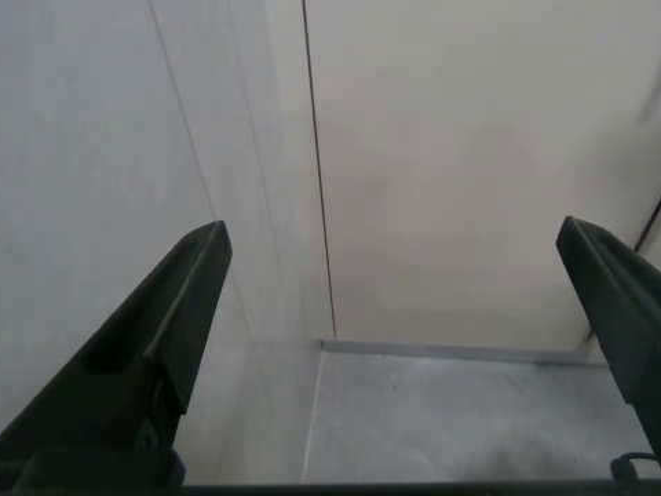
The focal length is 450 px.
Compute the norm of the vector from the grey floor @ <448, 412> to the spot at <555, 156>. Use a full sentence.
The segment joining the grey floor @ <448, 412> and the spot at <555, 156> has a length of 0.464 m.

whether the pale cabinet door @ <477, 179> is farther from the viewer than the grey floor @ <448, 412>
No.

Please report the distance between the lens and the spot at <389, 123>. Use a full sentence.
From the look of it, the spot at <389, 123> is 0.481 m from the camera.

